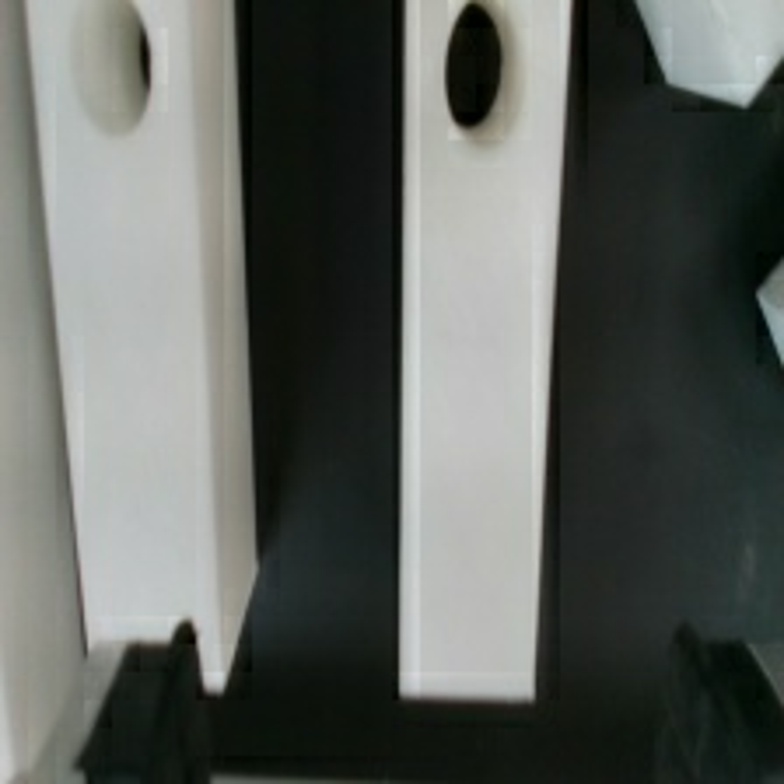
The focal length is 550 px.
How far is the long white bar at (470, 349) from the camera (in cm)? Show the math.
Real size ≈ 2.9 cm
Endpoints: (404, 348), (547, 351)
Apparent size = √((547 - 404)² + (351 - 348)²) = 143 px
Distance from the camera = focal length × real size / apparent size = 550 × 2.9 / 143 = 11.2 cm
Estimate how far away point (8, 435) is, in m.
0.118
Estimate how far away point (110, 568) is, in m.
0.119
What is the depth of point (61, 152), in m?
0.106
